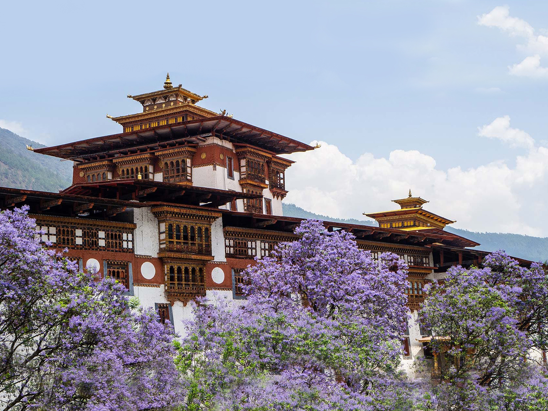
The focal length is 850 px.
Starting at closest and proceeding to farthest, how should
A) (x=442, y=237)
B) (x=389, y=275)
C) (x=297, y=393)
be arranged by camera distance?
(x=297, y=393) → (x=389, y=275) → (x=442, y=237)

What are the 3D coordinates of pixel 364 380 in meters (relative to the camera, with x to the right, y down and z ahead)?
(4.27, 8.27, 40.15)

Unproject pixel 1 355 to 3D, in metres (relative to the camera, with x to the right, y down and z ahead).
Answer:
(-9.86, 5.41, 30.75)

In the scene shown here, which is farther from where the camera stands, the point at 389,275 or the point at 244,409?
the point at 389,275

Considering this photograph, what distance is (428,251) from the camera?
68.1m

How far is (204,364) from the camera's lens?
3700 centimetres

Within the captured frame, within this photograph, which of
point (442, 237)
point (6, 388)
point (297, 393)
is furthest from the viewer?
point (442, 237)

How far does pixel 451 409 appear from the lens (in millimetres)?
42696

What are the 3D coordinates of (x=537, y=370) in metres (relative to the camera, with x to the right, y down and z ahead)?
(14.85, 9.29, 47.73)

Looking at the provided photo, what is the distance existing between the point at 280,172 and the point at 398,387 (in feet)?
127

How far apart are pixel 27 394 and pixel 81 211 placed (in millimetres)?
16248

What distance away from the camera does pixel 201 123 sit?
2625 inches

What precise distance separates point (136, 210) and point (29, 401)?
18.9 meters

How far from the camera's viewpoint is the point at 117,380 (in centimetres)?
3281

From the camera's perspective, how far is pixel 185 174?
68197 mm

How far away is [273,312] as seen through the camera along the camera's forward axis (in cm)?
4022

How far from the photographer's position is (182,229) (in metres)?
49.1

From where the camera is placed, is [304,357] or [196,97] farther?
[196,97]

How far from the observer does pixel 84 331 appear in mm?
31288

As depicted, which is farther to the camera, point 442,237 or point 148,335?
point 442,237

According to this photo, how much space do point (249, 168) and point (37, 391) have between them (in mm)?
42019

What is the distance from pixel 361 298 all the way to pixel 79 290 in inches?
661

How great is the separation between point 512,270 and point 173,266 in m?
21.9
